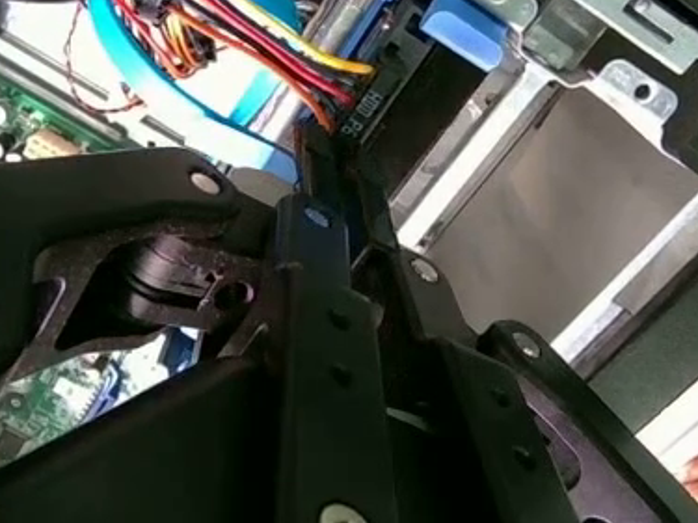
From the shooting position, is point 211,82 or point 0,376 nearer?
point 0,376

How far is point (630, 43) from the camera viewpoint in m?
0.148

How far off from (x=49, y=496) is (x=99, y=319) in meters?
0.044

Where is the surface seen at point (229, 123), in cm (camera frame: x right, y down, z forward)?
(-2.6, -2.9, 15.5)

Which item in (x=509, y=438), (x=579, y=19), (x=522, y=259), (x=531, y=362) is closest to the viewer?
(x=509, y=438)

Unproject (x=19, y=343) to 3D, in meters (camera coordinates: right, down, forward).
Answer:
(-0.032, 0.008, 0.069)

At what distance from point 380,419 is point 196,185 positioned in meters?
0.048

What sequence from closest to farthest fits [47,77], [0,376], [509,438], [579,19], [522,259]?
[0,376]
[509,438]
[579,19]
[522,259]
[47,77]

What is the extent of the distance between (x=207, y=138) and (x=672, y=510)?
4.17 inches

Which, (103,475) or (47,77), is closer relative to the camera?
(103,475)

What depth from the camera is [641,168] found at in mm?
209

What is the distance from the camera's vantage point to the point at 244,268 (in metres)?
0.114

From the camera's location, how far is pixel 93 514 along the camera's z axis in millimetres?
64

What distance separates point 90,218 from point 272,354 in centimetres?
2.9

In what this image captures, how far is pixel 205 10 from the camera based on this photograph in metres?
0.145

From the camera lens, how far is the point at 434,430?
97 mm

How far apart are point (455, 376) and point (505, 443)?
0.011 metres

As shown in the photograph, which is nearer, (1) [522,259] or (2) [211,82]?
(1) [522,259]

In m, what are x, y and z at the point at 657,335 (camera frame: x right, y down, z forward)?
(0.063, 0.015, 0.160)

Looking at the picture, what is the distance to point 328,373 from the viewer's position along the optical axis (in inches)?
3.35

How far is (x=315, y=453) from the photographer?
73mm

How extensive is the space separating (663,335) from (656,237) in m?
0.021

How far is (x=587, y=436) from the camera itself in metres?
0.111
